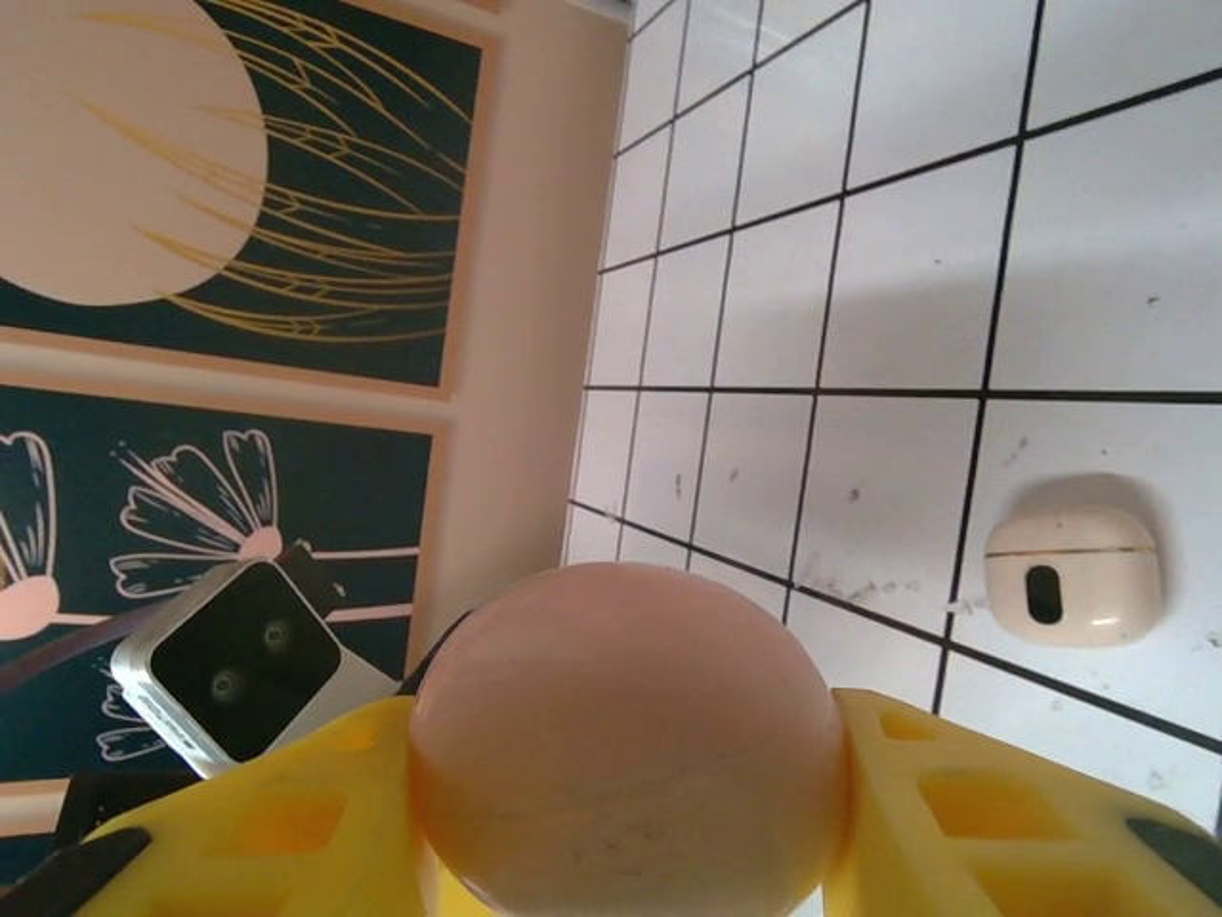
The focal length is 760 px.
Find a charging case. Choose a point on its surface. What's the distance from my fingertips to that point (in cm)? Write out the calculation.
Where the fingertips would meet: pixel (627, 744), depth ≈ 9.3 cm
Charging case: pixel (1072, 572), depth ≈ 23.3 cm
Forward = object depth − fingertip depth = 23.3 − 9.3 = 14.0 cm
Right of the fingertips ≈ 14.2 cm
Down from the fingertips ≈ -0.2 cm
Straight-line distance = √(forward² + right² + down²) = √(14.0² + 14.2² + (-0.2)²) = 19.9 cm
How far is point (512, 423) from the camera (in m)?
0.715
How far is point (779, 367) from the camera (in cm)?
41.5
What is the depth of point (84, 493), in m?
0.583
